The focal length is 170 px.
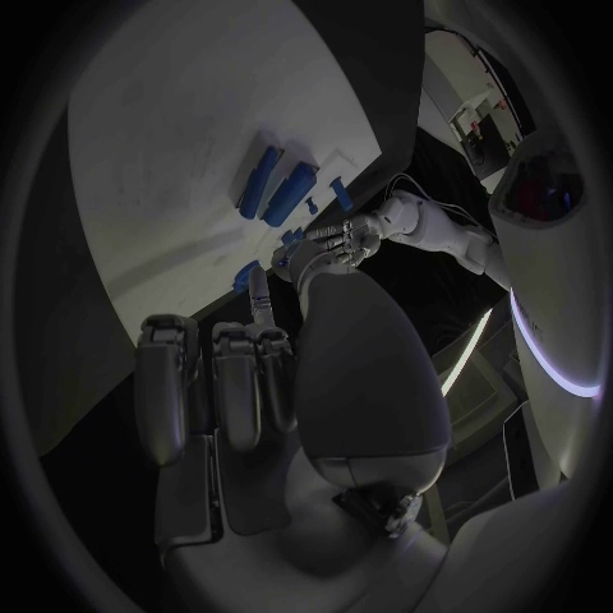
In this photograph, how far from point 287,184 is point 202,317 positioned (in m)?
0.40

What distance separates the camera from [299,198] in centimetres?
14.9

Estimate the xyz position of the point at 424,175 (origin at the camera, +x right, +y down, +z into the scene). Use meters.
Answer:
(0.881, -0.755, 0.909)

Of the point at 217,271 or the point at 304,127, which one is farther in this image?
the point at 217,271

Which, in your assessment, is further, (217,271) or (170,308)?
(217,271)

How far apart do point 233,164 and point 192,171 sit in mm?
32

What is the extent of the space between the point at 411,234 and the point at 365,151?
0.29 meters

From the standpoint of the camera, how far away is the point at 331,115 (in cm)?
11.6

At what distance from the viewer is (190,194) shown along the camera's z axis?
0.322ft

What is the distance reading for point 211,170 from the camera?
0.10 meters

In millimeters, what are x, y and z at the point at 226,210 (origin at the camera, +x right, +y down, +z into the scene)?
(-73, -75, 146)

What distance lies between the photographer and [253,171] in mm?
111

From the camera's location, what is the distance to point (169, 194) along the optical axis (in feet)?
0.27

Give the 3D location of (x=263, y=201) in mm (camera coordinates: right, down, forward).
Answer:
(-37, -81, 150)

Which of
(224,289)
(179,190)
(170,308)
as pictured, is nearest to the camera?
(179,190)

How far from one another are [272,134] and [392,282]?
1067mm

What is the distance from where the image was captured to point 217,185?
0.11 m

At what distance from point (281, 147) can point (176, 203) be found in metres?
0.08

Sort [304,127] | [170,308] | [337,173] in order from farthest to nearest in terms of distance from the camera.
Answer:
1. [337,173]
2. [170,308]
3. [304,127]

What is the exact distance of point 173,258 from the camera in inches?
5.14

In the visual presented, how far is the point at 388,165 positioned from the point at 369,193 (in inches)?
7.42

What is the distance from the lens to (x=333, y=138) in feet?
0.49

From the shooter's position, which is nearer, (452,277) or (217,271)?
(217,271)
